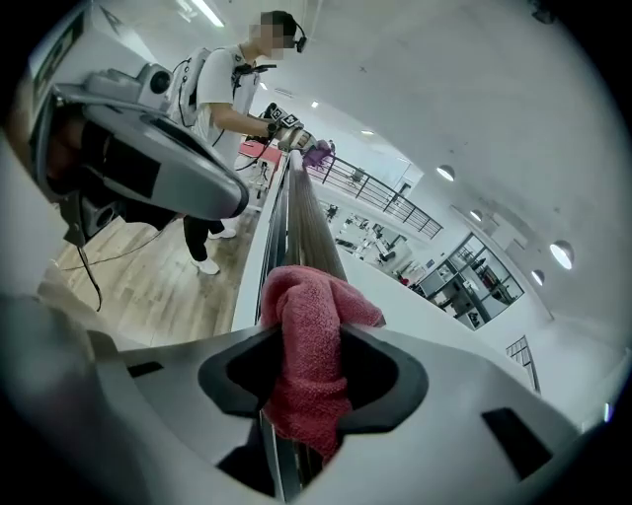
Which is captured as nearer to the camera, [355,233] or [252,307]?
[252,307]

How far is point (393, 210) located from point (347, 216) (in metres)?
2.135

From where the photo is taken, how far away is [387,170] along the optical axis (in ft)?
20.212

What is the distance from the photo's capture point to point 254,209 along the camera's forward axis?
212.1 cm

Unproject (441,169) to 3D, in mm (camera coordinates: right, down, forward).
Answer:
(3275, -2074, 2833)

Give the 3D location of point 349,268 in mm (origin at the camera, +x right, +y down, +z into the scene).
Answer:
(683, 342, 2775)

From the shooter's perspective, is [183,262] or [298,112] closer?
[183,262]

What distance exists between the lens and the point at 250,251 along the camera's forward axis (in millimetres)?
1433

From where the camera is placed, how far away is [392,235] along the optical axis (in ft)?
31.493

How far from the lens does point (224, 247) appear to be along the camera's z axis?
1466mm

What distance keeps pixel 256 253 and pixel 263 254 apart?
69 millimetres

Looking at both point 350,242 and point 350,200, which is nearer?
point 350,200

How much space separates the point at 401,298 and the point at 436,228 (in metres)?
7.409

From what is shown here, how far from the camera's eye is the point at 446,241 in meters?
6.058

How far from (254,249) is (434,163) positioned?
634.9 centimetres

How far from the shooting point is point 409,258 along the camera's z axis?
7.754m

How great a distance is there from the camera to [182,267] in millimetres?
1087
